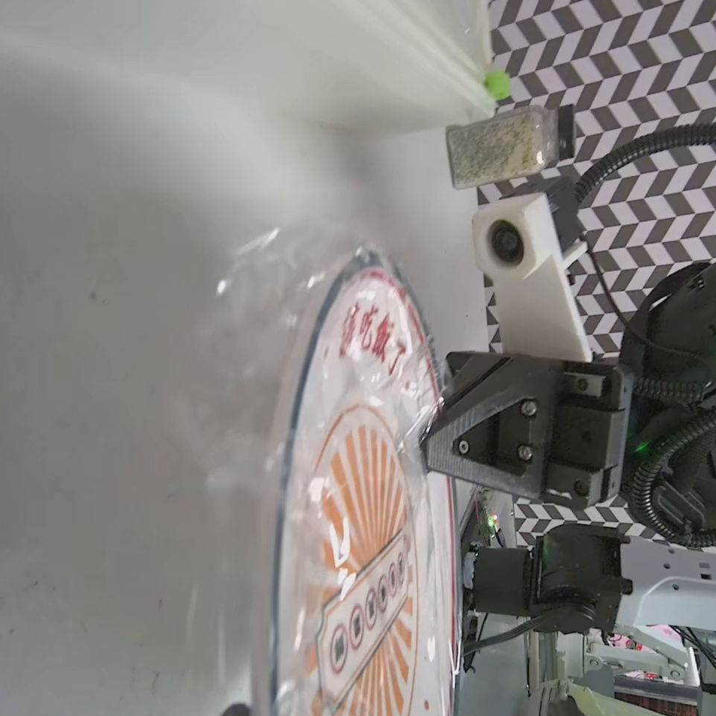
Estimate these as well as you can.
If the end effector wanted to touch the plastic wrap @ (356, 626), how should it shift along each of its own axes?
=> right 0.2 centimetres, down 3.4 centimetres, forward 4.4 centimetres
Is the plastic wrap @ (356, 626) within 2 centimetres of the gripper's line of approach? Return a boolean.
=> false
